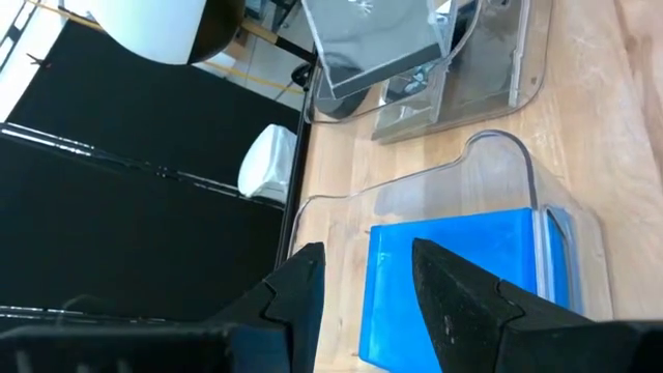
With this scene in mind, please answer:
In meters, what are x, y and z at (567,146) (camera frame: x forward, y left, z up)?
(0.253, -0.178, 0.033)

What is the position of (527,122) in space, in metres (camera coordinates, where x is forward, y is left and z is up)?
(0.286, -0.166, 0.058)

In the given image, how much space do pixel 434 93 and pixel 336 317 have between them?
11.79 inches

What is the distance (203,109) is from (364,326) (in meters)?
2.104

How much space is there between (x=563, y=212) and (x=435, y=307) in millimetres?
210

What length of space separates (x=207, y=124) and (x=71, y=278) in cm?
108.9

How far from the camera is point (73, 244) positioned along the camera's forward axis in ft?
5.228

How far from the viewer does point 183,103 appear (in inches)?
82.09

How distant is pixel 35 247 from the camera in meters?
1.521

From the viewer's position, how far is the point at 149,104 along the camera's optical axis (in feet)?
6.483

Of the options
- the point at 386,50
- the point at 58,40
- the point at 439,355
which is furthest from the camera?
the point at 58,40

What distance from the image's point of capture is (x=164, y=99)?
2026 mm

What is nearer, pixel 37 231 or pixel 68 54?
pixel 37 231

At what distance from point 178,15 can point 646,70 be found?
45.6 centimetres

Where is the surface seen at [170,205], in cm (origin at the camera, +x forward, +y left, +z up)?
(186.5, 91.4, -8.6)

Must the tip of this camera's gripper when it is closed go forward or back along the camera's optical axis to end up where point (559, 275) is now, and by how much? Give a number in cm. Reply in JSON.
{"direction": "forward", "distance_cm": 11.5}

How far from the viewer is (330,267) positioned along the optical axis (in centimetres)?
47.4

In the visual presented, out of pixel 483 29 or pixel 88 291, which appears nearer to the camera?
pixel 483 29

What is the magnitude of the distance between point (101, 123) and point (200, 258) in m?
0.912

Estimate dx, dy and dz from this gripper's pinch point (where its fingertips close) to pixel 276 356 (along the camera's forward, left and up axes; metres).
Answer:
(-0.057, 0.019, -0.007)

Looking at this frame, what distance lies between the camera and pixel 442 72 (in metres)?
0.376

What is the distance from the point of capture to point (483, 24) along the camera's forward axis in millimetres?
350

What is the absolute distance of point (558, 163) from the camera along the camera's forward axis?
255mm

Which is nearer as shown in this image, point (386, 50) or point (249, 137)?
point (386, 50)

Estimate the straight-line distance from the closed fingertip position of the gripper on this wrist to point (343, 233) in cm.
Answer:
36.7

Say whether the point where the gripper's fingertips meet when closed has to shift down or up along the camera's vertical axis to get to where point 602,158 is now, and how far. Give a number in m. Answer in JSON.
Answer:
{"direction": "up", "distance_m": 0.042}

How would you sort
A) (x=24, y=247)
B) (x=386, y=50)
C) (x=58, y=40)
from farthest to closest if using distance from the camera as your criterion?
1. (x=58, y=40)
2. (x=24, y=247)
3. (x=386, y=50)
